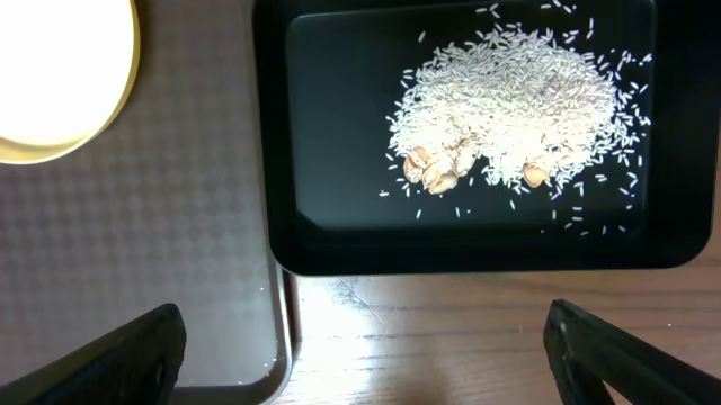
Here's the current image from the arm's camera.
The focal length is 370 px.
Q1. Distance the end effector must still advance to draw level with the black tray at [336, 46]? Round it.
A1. 21 cm

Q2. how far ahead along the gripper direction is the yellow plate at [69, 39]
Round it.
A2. 22 cm

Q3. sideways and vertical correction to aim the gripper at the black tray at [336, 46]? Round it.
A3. 2 cm left; 6 cm up

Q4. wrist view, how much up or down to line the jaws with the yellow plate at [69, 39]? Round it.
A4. 7 cm up

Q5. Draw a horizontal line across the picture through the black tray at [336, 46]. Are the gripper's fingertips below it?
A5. yes

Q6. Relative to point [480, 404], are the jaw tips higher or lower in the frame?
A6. higher

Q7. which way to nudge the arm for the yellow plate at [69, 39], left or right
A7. left

